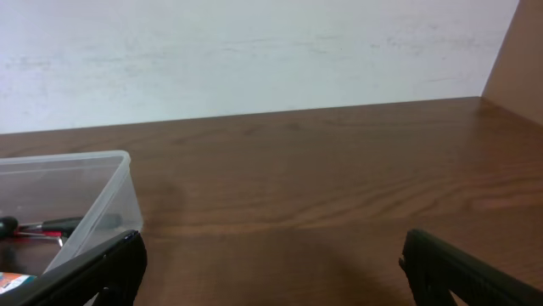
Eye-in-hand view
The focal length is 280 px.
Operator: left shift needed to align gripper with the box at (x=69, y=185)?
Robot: yes
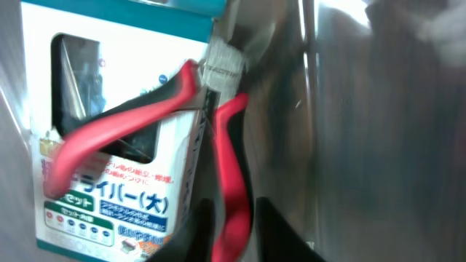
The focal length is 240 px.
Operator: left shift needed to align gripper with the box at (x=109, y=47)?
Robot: yes
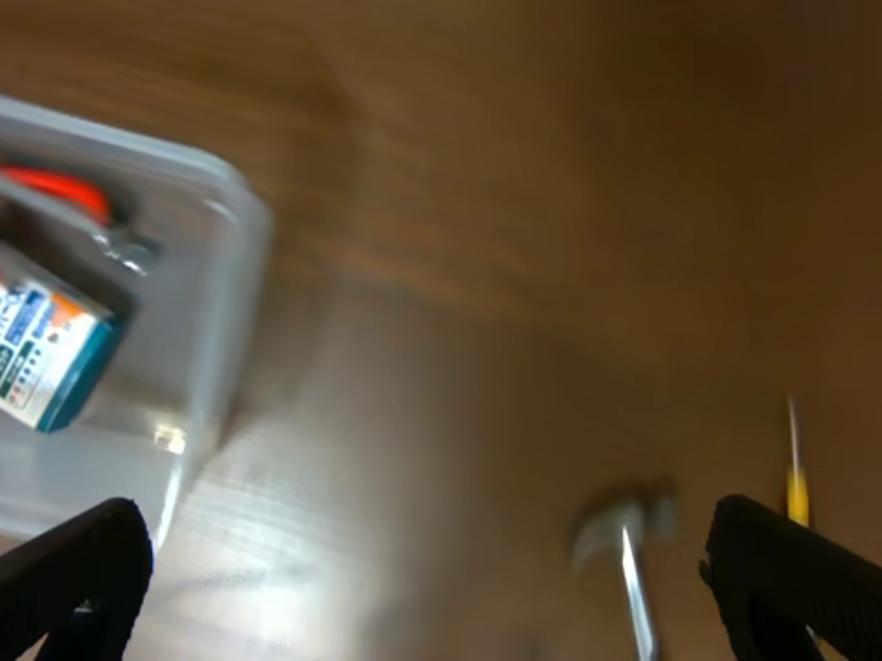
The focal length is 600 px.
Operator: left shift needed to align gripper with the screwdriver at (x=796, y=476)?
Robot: no
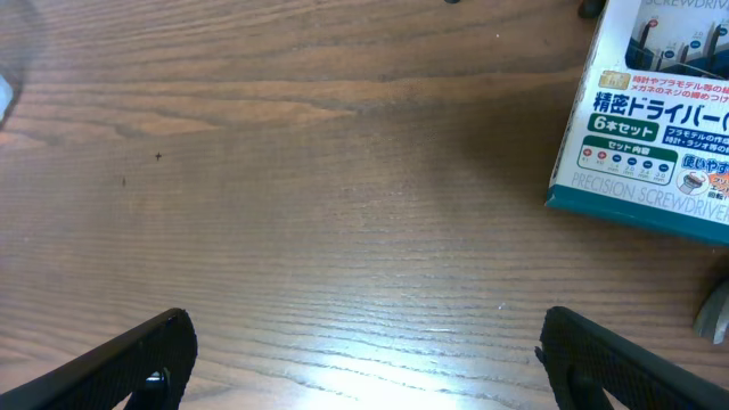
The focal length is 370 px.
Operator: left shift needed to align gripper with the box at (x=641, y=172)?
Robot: no
